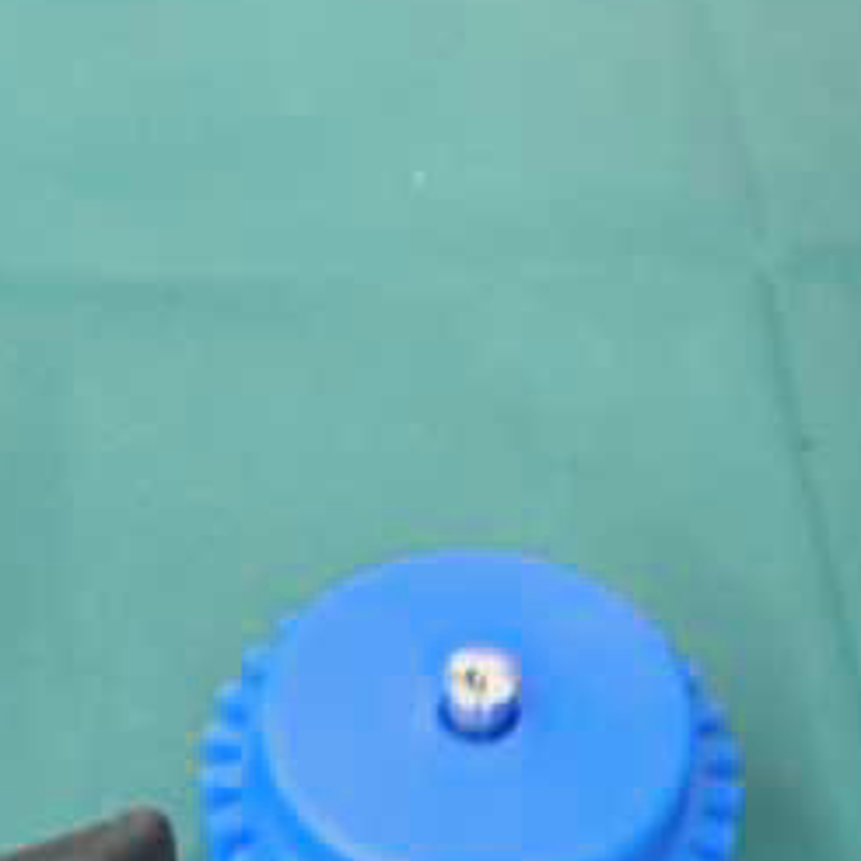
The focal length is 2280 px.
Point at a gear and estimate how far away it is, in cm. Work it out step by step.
Location: (470, 813)
Edge pixels: (204, 812), (740, 812)
Span in pixels = 740 - 204 = 536 px
True span ≈ 8.8 cm
Depth = focal length * true span / span in pixels = 2280 * 8.8 / 536 = 37.4 cm
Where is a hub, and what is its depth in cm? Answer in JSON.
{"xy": [477, 691], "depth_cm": 36.4}
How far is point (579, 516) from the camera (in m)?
0.447
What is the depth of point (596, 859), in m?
0.353
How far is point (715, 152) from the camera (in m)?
0.515
